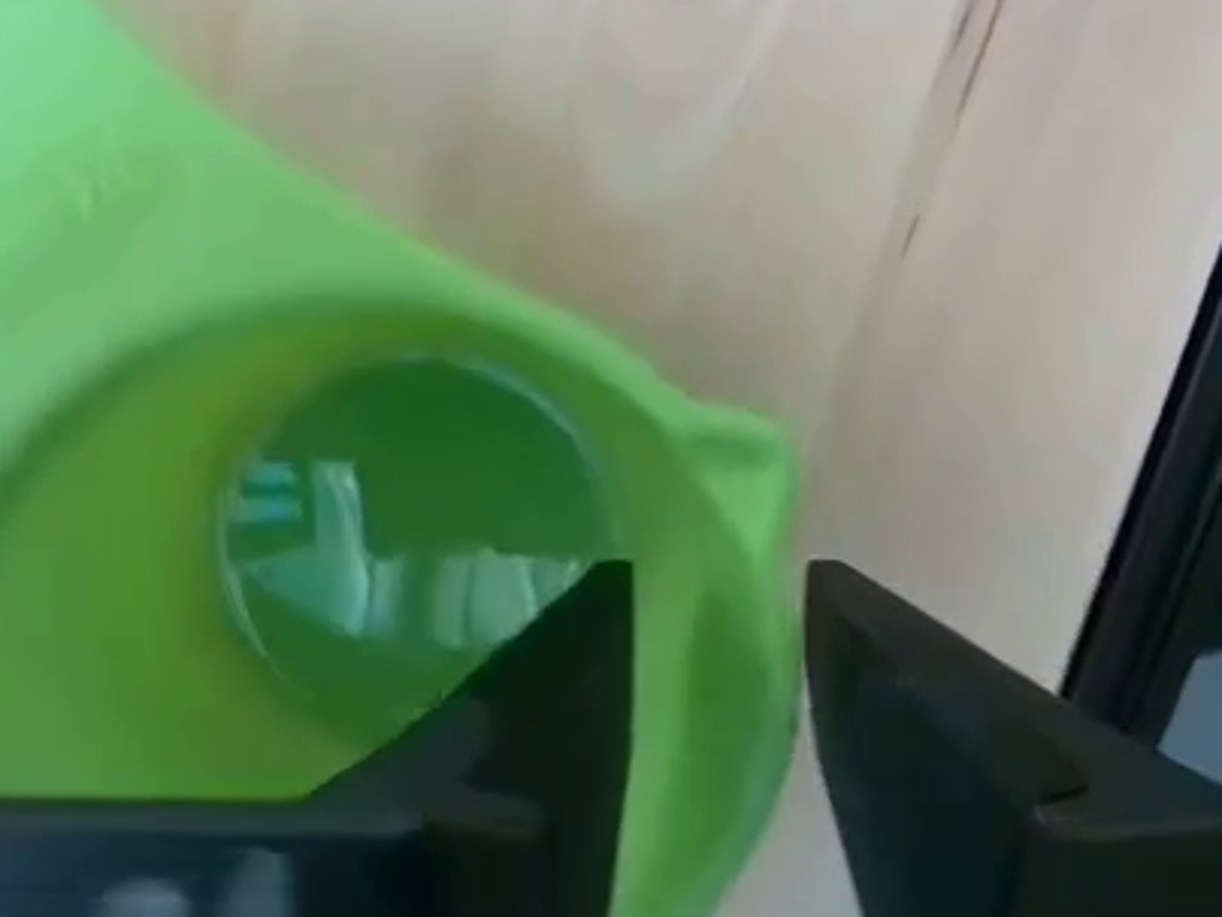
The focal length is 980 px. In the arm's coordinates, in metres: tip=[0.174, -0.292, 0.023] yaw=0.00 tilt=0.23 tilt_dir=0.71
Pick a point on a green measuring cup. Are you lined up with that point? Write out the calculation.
Green measuring cup: pixel (243, 458)
Where the gripper would land: (732, 608)
Error right in the image ≈ -0.055 m
Error up in the image ≈ 0.015 m
Image right, in the arm's axes = (cos(yaw), sin(yaw)) = (cos(0.00), sin(0.00)) = (1.000, 0.000)
Image up, in the arm's axes = (-sin(yaw), cos(yaw)) = (0.000, 1.000)
Move = error right · image right + error up · image up = -0.055 · (1.000, 0.000) + 0.015 · (0.000, 1.000) = (-0.055, 0.015) m
Target = tip + move = (0.174, -0.292) + (-0.055, 0.015) = (0.119, -0.277) m
Distance to move = √((-0.055)² + 0.015²) = 0.057 m
Lined up (within 0.02 m)? 0.057 ≥ 0.02, so no
